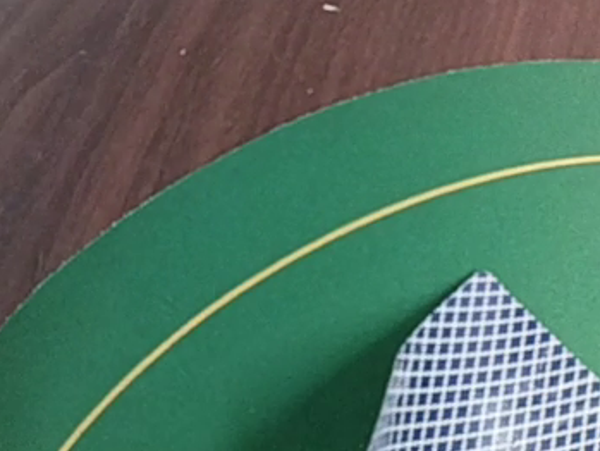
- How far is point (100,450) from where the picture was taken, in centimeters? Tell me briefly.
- From where the picture was taken, point (100,450) is about 12.3 cm away.
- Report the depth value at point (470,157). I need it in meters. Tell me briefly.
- From the lens, point (470,157) is about 0.148 m away.
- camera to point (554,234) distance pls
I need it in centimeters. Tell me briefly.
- The camera is separated from point (554,234) by 13.5 cm.
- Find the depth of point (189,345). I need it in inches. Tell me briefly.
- Looking through the camera, point (189,345) is about 5.2 in away.
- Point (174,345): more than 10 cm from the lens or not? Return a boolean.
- True
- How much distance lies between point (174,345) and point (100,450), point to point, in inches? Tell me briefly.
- As the crow flies, point (174,345) to point (100,450) is 1.2 in.
